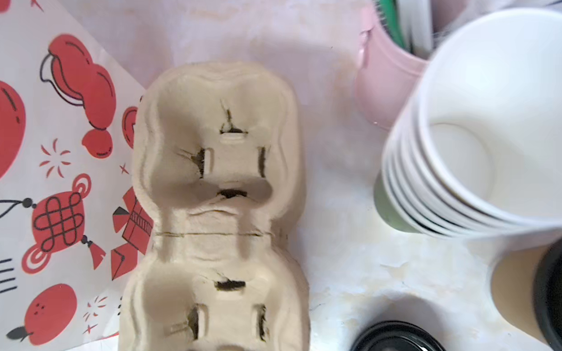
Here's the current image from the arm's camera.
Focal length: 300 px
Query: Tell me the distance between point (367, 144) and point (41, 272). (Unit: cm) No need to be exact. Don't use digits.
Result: Twenty-eight centimetres.
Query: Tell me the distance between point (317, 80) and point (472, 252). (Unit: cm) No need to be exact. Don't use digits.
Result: Twenty-three centimetres.
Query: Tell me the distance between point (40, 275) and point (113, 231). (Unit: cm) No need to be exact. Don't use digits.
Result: Six centimetres.
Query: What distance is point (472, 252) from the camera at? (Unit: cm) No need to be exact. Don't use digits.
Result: Twenty-eight centimetres.
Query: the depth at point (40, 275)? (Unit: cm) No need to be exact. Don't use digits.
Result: Nineteen centimetres.
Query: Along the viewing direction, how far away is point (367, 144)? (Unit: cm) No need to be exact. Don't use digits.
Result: Thirty-one centimetres.
